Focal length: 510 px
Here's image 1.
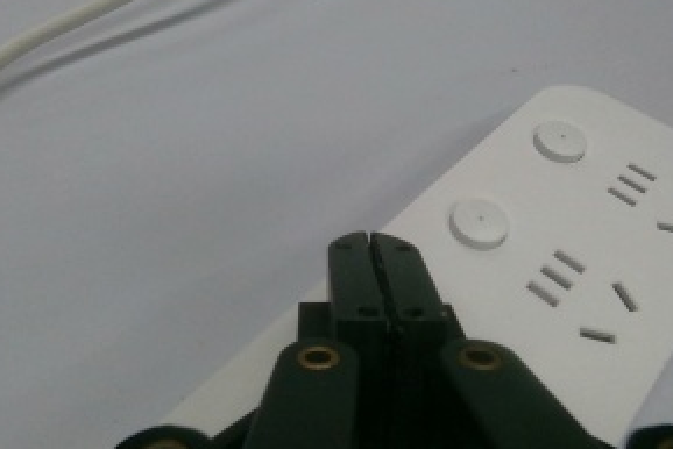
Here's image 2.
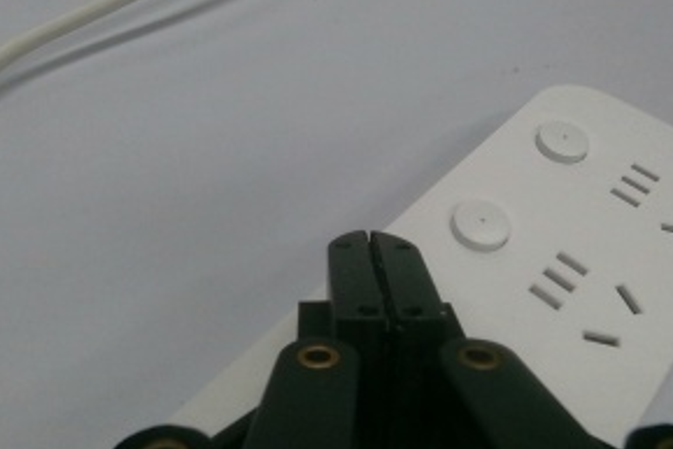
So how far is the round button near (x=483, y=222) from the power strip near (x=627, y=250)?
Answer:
approx. 36 millimetres
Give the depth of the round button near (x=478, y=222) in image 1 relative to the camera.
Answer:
approx. 126 millimetres
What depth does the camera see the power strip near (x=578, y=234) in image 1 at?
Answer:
approx. 127 millimetres
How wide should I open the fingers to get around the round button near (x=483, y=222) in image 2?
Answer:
approx. 15 millimetres
